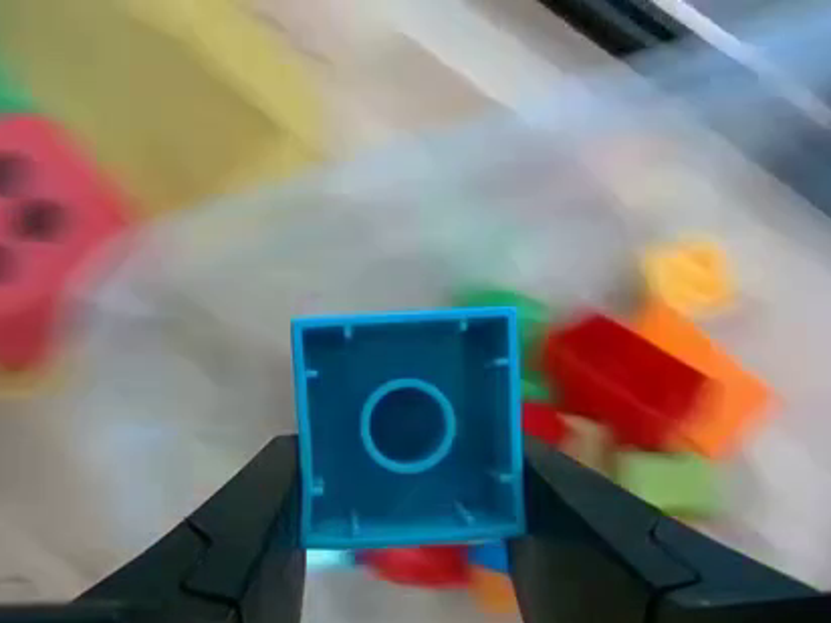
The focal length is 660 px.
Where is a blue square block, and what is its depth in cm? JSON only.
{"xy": [408, 426], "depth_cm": 9.7}
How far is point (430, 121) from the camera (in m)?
0.32
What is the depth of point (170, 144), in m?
0.33
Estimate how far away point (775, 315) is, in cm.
30.5
